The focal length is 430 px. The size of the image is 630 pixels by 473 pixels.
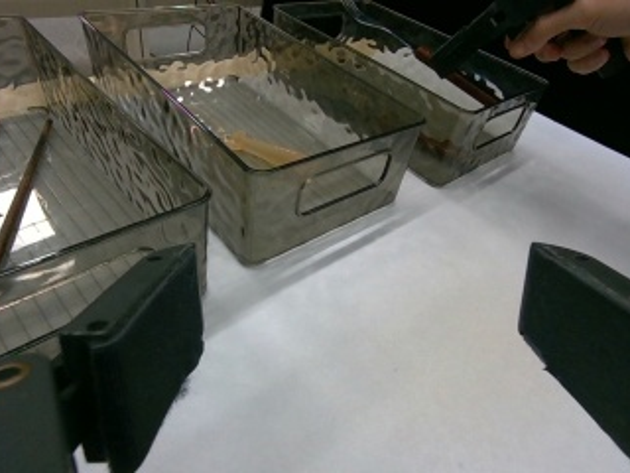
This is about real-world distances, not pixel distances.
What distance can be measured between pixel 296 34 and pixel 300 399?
1.196 ft

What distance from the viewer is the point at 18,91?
1.169 ft

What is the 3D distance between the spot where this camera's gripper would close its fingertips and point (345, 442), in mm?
132

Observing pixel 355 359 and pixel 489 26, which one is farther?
pixel 489 26

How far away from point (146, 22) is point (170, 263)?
0.390 meters

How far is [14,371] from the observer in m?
0.062

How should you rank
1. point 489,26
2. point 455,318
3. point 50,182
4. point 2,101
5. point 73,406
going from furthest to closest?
point 2,101 > point 489,26 > point 50,182 > point 455,318 > point 73,406

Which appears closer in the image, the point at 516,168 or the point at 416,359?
the point at 416,359

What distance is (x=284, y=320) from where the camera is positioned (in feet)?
0.837

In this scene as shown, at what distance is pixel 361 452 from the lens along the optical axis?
0.671ft

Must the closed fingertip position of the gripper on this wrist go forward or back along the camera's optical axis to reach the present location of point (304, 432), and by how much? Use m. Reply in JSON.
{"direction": "forward", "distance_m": 0.095}

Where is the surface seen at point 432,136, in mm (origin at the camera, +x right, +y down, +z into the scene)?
(102, -86, 367)

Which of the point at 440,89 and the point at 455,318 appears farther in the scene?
the point at 440,89

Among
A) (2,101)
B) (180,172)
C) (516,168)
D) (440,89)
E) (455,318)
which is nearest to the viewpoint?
(180,172)

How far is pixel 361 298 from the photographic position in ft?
0.908

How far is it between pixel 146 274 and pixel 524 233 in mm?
344

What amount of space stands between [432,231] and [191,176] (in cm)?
19.7

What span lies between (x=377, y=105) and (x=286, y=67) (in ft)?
0.400

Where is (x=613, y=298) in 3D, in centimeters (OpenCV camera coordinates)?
(5.0, 1.0, 6.9)

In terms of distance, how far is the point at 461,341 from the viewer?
26.1 cm

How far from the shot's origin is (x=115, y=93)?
35.9 centimetres

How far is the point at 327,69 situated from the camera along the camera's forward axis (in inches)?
14.56

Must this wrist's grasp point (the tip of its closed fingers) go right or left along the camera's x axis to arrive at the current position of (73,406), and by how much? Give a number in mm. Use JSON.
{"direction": "left", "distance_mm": 49}

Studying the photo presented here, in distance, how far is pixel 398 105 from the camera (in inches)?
12.69

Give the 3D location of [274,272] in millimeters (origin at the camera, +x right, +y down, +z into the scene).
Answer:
(-26, 24, 282)

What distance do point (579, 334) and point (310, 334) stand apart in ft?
0.609

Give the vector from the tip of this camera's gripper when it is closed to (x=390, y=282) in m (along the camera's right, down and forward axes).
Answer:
(0.039, 0.024, 0.177)
